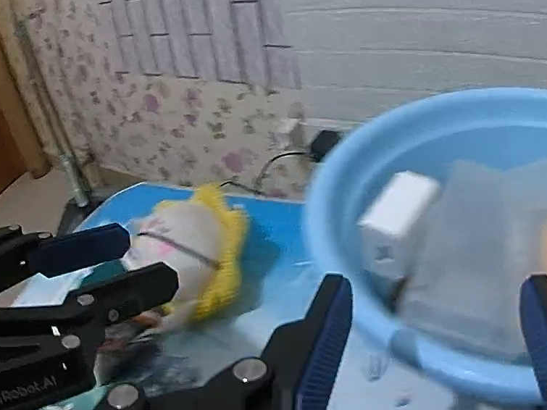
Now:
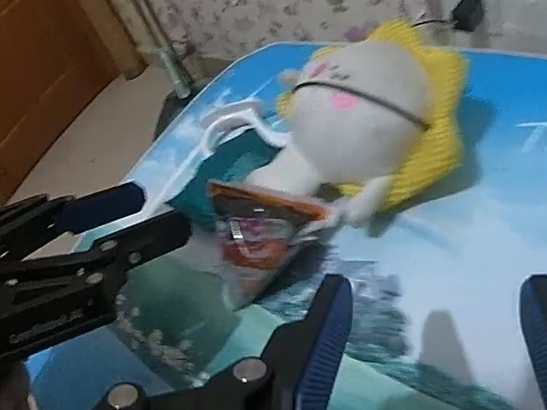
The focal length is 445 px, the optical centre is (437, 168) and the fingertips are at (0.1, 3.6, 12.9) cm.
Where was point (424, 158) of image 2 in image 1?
[216, 289]
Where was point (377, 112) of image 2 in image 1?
[184, 257]
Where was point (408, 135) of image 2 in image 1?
[206, 273]
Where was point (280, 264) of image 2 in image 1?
[125, 355]
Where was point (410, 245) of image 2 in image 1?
[209, 348]
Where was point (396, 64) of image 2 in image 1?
[199, 222]
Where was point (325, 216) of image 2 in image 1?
[157, 325]
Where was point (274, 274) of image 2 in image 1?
[122, 361]
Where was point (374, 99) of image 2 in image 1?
[183, 248]
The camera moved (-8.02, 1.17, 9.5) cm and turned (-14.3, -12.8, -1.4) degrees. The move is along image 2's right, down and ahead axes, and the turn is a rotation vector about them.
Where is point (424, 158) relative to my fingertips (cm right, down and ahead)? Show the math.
In image 1: (216, 289)
Lens distortion: too large to triangulate
Estimated depth ≈ 20.9 cm
Right of the camera = (x - centre x) * depth / focal length = (424 - 437) * 20.9 / 445 = -0.6 cm
Down from the camera = (y - centre y) * depth / focal length = (158 - 168) * 20.9 / 445 = -0.5 cm
Offset = (right, down, depth) - fingertips = (-0.6, -0.5, 20.9) - (0.1, 3.6, 12.9) = (-0.7, -4.1, 8.0) cm
Between the fingers? no
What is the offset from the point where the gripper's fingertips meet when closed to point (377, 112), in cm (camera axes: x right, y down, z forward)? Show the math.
In image 1: (184, 257)
Lens distortion: too large to triangulate
Estimated depth ≈ 20.2 cm
Right of the camera = (x - centre x) * depth / focal length = (377 - 437) * 20.2 / 445 = -2.7 cm
Down from the camera = (y - centre y) * depth / focal length = (112 - 168) * 20.2 / 445 = -2.5 cm
Offset = (right, down, depth) - fingertips = (-2.7, -2.5, 20.2) - (0.1, 3.6, 12.9) = (-2.8, -6.1, 7.3) cm
Between the fingers? no
